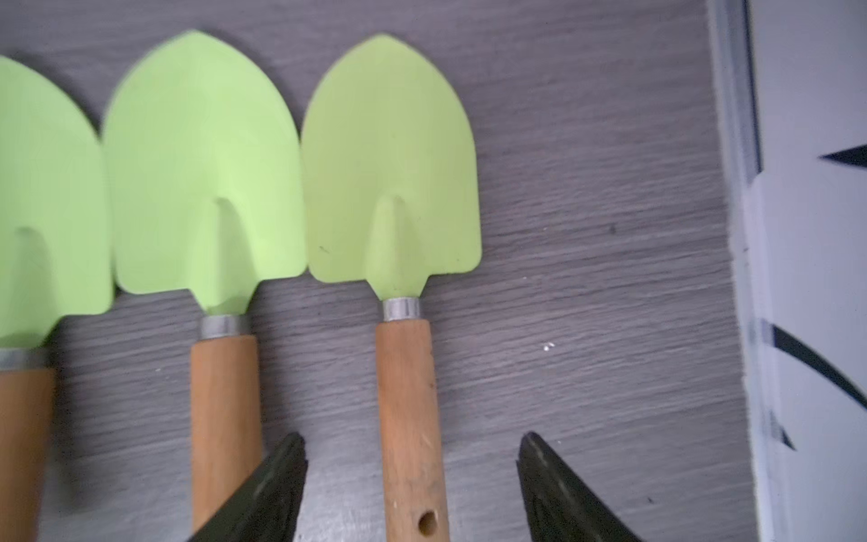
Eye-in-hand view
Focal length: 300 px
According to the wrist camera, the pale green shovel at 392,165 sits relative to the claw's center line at 7 cm up.
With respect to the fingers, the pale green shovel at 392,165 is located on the left.
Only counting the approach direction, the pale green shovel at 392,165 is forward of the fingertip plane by 8 cm.
